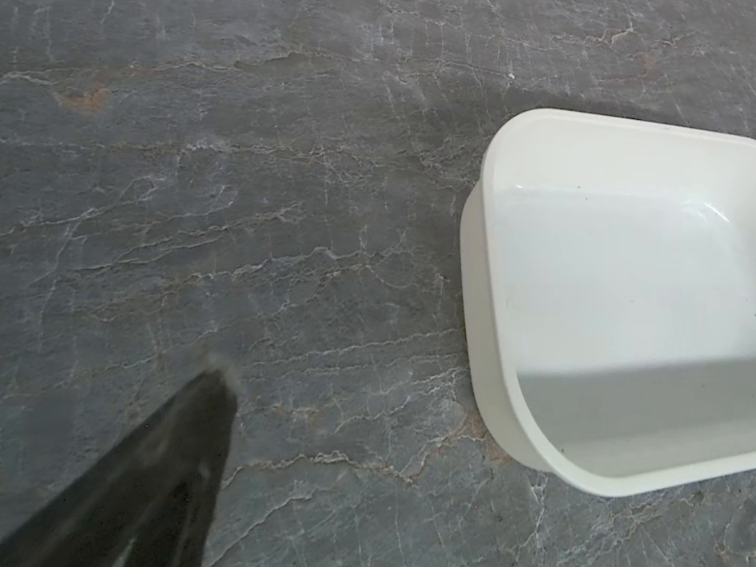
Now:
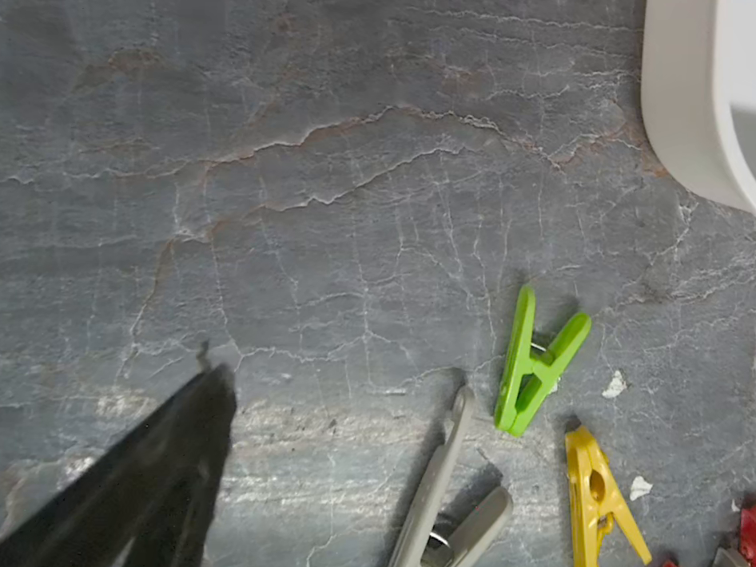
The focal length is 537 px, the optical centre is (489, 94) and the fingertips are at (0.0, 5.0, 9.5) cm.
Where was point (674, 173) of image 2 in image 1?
[515, 456]
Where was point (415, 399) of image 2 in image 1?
out of view
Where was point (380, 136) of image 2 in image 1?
[231, 503]
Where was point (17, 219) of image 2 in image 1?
out of view
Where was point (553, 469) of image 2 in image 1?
out of view
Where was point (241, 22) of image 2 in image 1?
[91, 422]
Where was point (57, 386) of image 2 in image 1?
out of view
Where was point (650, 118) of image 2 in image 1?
[483, 409]
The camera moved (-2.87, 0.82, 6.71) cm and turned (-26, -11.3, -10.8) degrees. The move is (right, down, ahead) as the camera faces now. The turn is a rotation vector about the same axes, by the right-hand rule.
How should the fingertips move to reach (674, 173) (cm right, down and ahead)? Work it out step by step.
Same point in image 1: (515, 456)
Lens distortion: small
With the camera's turn undone = (515, 456) rotated by (26, 11.3, 10.8) degrees = (573, 181)
Disparity in x = 573 - 674 = -101 px
Pixels from centre = 573 - 489 = 84 px
Depth = (focal length · move right - pixels from centre · move ahead) / disparity = (537 · (-2.87) - 84 · 6.71) / (-101) = (-1541.19 - 563.64) / (-101) = -2104.83 / (-101) = 20.8 cm
Right of the camera ≈ 7.2 cm
Down from the camera ≈ 2.9 cm
From the fingertips = (right, down, depth) - fingertips = (7.2, 2.9, 20.8) - (0.0, 5.0, 9.5) = (7.2, -2.1, 11.3) cm
Between the fingers? no
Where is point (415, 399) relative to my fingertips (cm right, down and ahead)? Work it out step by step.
Same point in image 1: out of view, so can't triangulate
Depth by eye ≈ 19.4 cm
Right of the camera ≈ -2.7 cm
Down from the camera ≈ 10.4 cm
From the fingertips = (right, down, depth) - fingertips = (-2.7, 10.4, 19.4) - (0.0, 5.0, 9.5) = (-2.7, 5.4, 9.9) cm
Between the fingers? no
